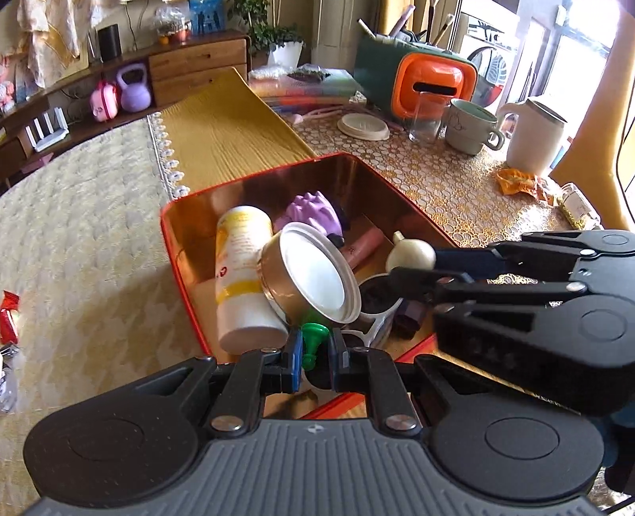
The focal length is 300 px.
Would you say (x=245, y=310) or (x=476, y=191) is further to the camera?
(x=476, y=191)

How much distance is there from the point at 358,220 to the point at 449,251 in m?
0.130

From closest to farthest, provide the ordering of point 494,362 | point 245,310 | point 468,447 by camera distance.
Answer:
point 468,447 → point 494,362 → point 245,310

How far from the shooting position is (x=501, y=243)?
0.148 m

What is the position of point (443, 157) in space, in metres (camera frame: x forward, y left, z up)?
(0.411, -0.200, 0.166)

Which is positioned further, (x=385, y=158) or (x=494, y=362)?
(x=385, y=158)

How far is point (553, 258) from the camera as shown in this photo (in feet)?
0.383

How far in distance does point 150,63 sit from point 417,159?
140.9 centimetres

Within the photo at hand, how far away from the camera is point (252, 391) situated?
0.232 ft

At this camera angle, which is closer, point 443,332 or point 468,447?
point 468,447

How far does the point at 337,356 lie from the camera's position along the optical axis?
0.101m

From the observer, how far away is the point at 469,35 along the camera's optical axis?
3.713 feet

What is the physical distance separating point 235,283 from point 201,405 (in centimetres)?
11.1

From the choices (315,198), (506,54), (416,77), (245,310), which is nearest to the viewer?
(245,310)

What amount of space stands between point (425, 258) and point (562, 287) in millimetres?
94

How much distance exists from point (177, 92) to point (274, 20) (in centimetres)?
64.2

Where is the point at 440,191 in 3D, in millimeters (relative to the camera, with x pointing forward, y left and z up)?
(350, -162, 93)

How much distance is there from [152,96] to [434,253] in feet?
5.319

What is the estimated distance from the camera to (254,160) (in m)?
0.358

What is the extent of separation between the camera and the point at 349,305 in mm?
198

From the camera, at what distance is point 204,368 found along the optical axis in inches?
3.37

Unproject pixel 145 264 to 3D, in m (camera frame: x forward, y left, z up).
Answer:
(0.246, 0.158, 0.000)

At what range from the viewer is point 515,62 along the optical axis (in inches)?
54.75
